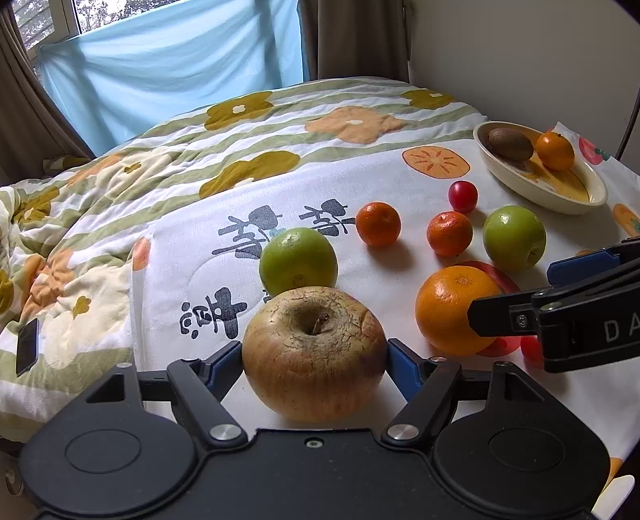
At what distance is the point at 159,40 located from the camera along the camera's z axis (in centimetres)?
97.5

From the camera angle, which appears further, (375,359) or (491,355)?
(491,355)

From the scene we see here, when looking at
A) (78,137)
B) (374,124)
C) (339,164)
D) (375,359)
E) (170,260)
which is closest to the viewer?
(375,359)

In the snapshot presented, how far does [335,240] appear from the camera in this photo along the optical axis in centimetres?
25.5

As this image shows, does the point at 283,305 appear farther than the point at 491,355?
No

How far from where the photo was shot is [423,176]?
0.314m

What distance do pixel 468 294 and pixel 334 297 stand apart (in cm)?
7.9

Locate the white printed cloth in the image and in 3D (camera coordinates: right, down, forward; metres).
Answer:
[191, 256], at (-0.117, -0.004, 0.257)

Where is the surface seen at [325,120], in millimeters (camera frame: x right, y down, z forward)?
(18, -434, 861)

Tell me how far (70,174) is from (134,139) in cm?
30.7

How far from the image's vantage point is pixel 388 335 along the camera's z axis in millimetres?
192

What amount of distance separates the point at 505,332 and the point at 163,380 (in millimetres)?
135

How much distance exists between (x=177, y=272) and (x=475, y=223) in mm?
277

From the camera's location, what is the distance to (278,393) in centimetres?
11.5

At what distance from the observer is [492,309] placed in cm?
11.6

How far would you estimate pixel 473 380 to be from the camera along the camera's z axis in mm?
86

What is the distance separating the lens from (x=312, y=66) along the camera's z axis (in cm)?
129.6

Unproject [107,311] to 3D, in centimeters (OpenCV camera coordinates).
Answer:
(-39.2, 8.9, 45.0)

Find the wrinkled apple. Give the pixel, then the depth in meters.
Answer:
(314, 355), 0.115 meters
